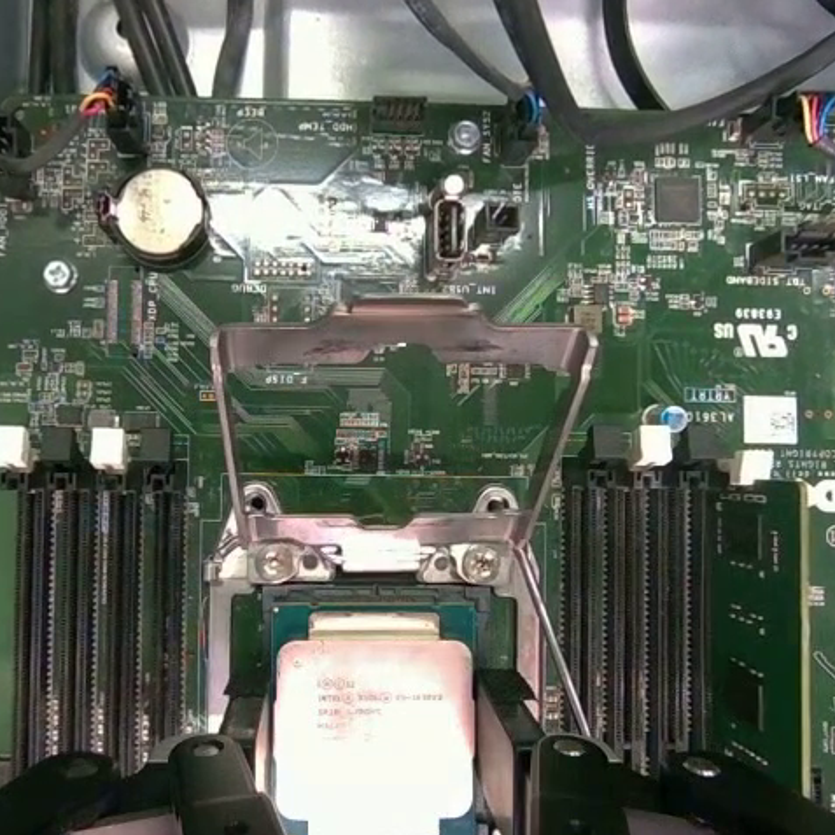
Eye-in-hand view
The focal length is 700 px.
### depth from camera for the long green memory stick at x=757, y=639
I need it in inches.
5.6 inches.

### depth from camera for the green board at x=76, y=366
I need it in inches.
6.3 inches.

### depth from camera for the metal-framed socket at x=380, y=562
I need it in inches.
6.1 inches.

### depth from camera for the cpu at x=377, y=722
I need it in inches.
5.7 inches.

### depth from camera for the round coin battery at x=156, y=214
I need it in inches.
6.2 inches.

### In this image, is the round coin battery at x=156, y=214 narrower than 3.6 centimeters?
Yes.

